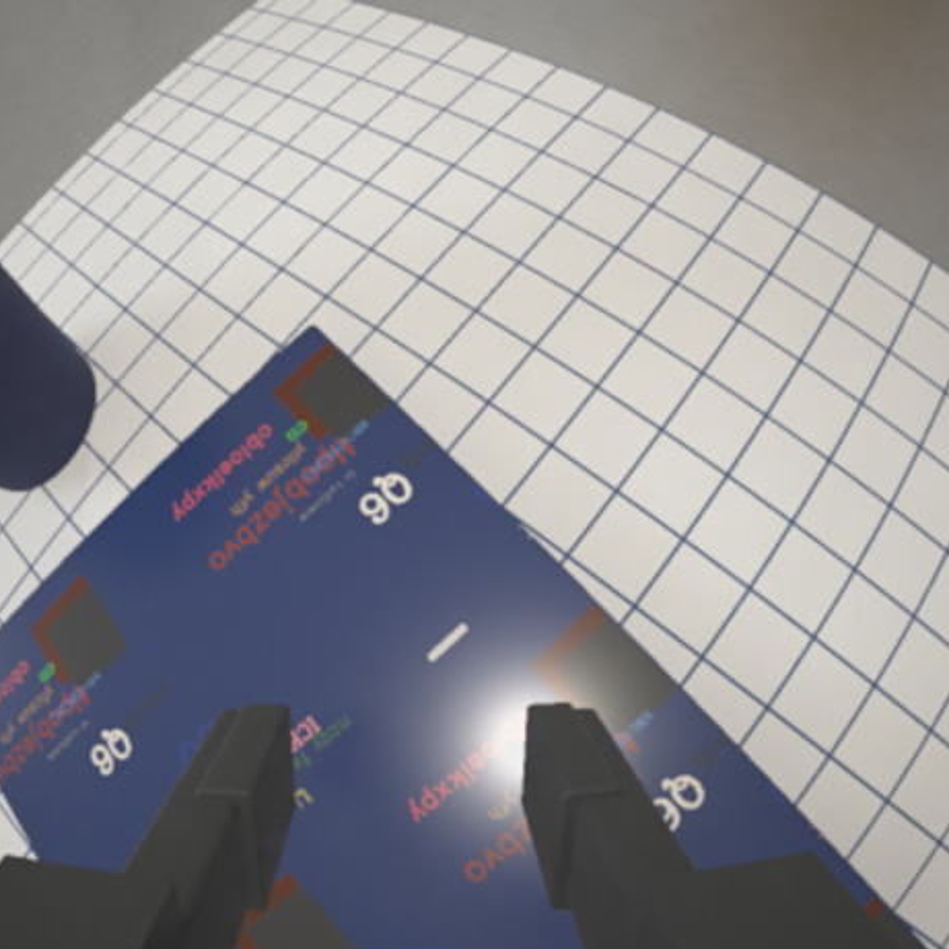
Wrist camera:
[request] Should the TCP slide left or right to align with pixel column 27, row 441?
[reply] left
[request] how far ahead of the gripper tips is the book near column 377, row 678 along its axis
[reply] 2.9 centimetres
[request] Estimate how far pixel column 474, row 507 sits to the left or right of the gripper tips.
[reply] right by 1.6 centimetres
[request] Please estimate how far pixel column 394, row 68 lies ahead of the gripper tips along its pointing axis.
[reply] 13.3 centimetres
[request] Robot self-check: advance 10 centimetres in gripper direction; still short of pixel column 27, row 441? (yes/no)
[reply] no
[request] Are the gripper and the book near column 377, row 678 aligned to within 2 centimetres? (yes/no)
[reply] yes
